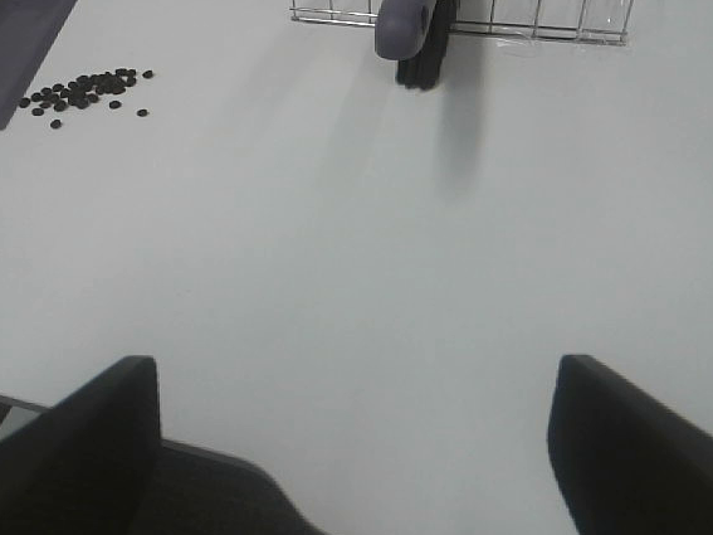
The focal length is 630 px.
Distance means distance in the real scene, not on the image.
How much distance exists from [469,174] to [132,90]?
298 mm

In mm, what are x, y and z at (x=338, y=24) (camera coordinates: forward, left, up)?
(573, 16, 224)

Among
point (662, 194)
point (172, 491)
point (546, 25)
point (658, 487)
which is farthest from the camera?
point (546, 25)

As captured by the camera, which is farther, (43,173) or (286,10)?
(286,10)

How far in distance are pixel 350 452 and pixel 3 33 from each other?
1.723ft

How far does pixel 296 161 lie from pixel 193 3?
9.85 inches

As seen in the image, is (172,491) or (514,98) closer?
(172,491)

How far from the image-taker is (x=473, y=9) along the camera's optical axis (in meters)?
0.57

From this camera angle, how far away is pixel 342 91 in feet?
1.70

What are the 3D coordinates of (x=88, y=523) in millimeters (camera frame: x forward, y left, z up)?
(93, 38, -36)

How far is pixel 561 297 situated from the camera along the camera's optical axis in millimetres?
390

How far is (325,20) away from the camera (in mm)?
578

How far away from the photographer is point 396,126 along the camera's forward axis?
489 millimetres

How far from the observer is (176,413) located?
364mm

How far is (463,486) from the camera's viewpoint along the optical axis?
1.086 ft

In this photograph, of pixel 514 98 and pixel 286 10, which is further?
pixel 286 10

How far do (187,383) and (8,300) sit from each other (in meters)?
0.14

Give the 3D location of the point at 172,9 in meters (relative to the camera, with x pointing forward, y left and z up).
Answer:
(0.603, 0.178, 0.250)

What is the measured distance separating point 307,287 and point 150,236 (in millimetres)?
122

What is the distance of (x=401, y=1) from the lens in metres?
0.35

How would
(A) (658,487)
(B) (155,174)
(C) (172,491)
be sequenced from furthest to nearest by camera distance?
1. (B) (155,174)
2. (C) (172,491)
3. (A) (658,487)

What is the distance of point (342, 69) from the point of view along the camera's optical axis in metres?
0.53

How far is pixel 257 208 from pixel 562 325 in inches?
8.66
